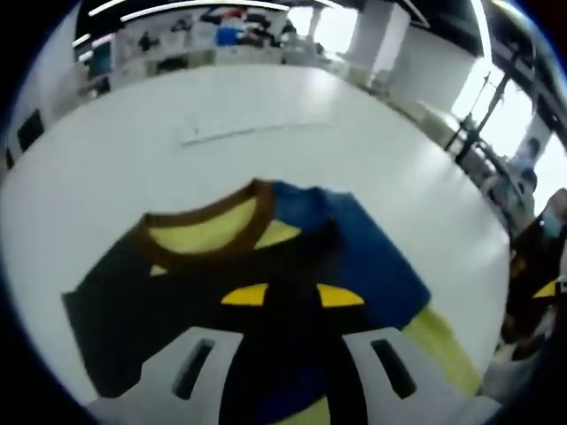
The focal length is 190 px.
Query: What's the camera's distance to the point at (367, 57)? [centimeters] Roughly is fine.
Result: 274 cm
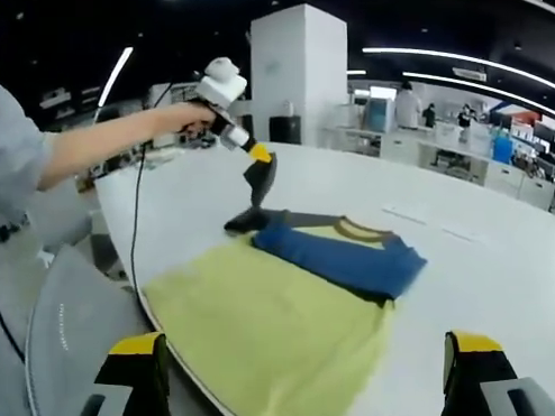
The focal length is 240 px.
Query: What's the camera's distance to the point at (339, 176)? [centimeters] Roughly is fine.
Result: 86 cm
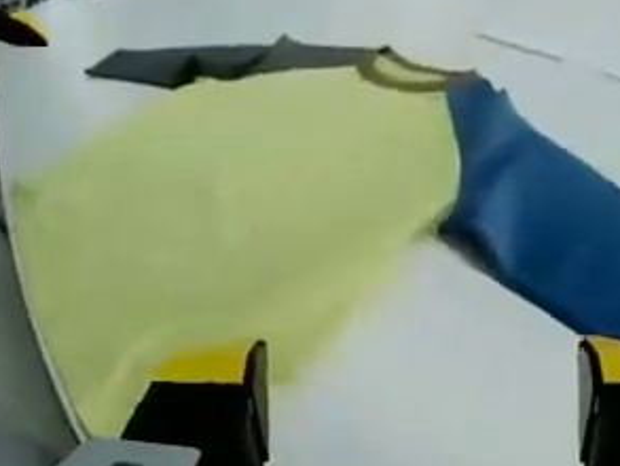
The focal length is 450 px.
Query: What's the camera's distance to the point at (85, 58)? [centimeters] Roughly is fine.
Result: 68 cm
